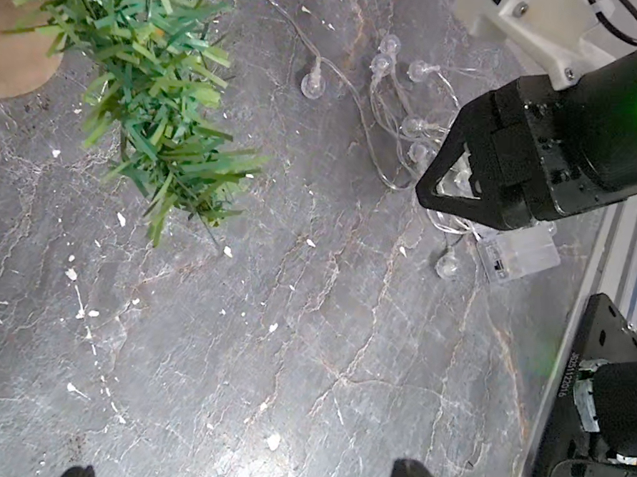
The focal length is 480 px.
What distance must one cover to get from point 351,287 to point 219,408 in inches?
4.51

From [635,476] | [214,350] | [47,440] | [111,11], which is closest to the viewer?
[111,11]

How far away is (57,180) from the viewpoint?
0.727ft

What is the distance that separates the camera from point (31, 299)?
0.200 metres

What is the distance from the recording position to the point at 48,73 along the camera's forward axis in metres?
0.227

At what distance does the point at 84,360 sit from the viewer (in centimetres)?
20.7

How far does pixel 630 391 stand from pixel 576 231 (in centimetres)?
17.0

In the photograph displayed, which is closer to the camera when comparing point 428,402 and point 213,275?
point 213,275

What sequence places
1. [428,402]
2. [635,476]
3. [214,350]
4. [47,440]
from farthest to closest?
[635,476] → [428,402] → [214,350] → [47,440]

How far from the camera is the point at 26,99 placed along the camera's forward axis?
0.731 feet

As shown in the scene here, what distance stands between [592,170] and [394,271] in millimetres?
132

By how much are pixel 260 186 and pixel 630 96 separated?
0.183m

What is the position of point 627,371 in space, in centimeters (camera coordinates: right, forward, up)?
(21.5, 38.5, -8.8)

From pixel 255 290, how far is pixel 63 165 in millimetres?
121

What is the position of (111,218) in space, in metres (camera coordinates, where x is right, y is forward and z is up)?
(-0.107, 0.233, 0.010)

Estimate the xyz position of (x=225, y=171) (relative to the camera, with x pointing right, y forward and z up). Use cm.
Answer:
(-2.7, 13.4, 1.8)

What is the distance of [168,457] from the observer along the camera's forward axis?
218mm

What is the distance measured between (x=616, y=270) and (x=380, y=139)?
29.7 centimetres

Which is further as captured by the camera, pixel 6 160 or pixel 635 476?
pixel 635 476

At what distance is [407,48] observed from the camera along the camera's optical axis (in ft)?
1.426

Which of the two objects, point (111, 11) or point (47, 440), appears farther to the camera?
point (47, 440)

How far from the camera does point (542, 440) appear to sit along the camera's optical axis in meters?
0.380

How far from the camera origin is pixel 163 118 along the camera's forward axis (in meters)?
0.126
